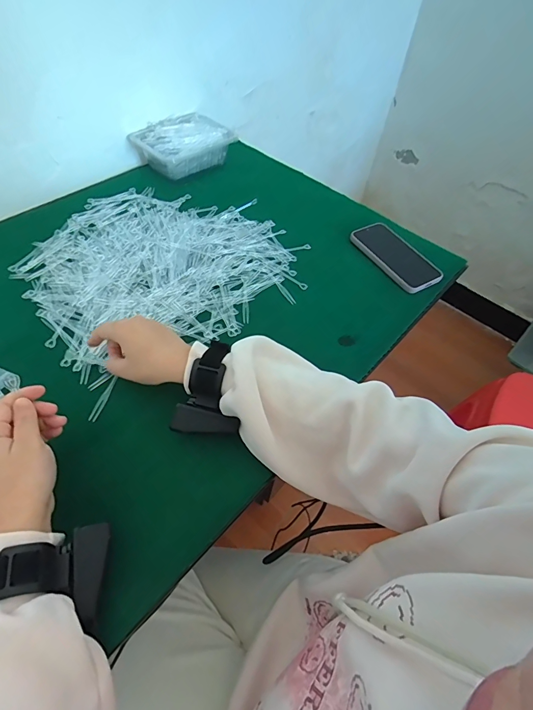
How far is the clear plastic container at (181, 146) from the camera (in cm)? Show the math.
Edges: (146, 160), (230, 130)
True size across the line of sight ≈ 17.9 cm
Size in pixels = sqrt((230 - 146)^2 + (160 - 130)^2) = 89 px
Focal length ≈ 370 px
Depth = focal length * true size / size in pixels = 370 * 17.9 / 89 = 74.4 cm
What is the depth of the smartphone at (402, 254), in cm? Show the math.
Edges: (358, 228), (428, 287)
True size across the line of sight ≈ 15.3 cm
Size in pixels = sqrt((428 - 358)^2 + (287 - 228)^2) = 92 px
Depth = focal length * true size / size in pixels = 370 * 15.3 / 92 = 61.5 cm
